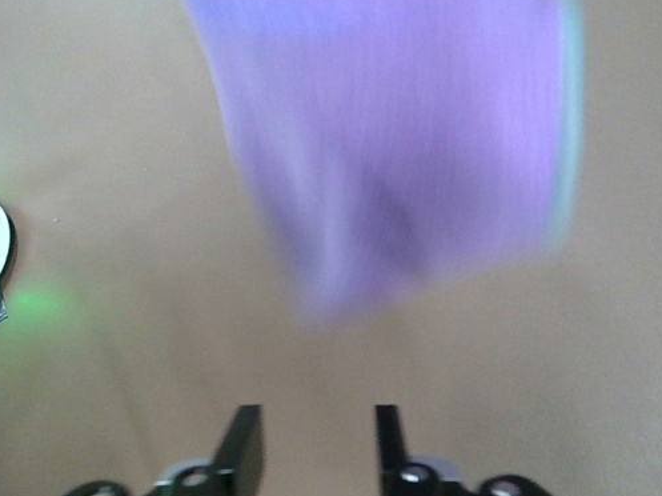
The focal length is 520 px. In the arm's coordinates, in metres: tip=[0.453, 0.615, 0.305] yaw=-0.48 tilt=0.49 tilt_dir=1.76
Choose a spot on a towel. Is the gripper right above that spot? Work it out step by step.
Towel: at (390, 134)
Spot straight below the gripper: (448, 395)
Error right in the image ≈ 0.008 m (measured in the arm's xy plane; from this camera angle, the point appears left of the landing spot)
Error up in the image ≈ 0.143 m
Image right, in the arm's axes = (cos(yaw), sin(yaw)) = (cos(-0.48), sin(-0.48)) = (0.887, -0.462)
Image up, in the arm's axes = (-sin(yaw), cos(yaw)) = (0.462, 0.887)
Move = error right × image right + error up × image up = 0.008 × (0.887, -0.462) + 0.143 × (0.462, 0.887) = (0.073, 0.123) m
New position = tip + move = (0.453, 0.615) + (0.073, 0.123) = (0.526, 0.738) m
Distance to move = √(0.073² + 0.123²) = 0.143 m
Lined up (within 0.02 m)? 0.143 ≥ 0.02, so no
